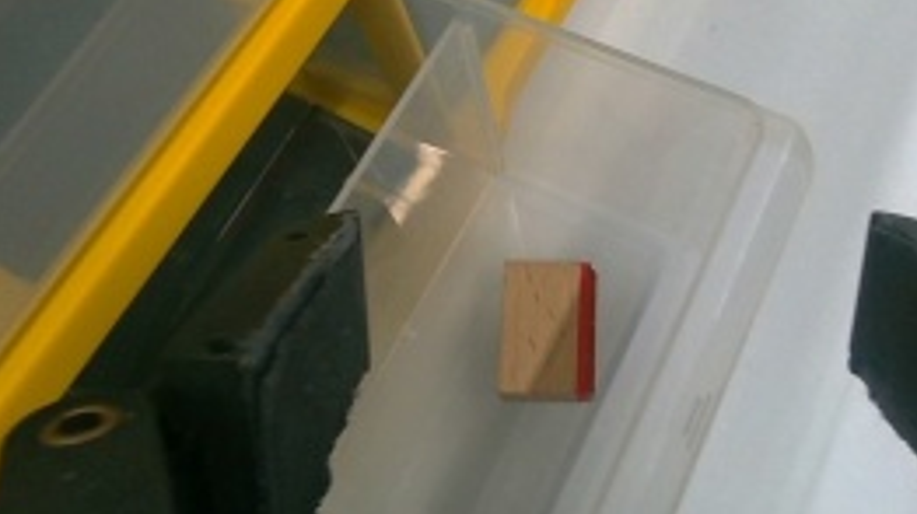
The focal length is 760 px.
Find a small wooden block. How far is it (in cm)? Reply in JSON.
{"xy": [547, 344], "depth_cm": 19.7}
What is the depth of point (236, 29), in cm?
13.7
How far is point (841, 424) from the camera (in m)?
0.220
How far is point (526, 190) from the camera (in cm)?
25.7
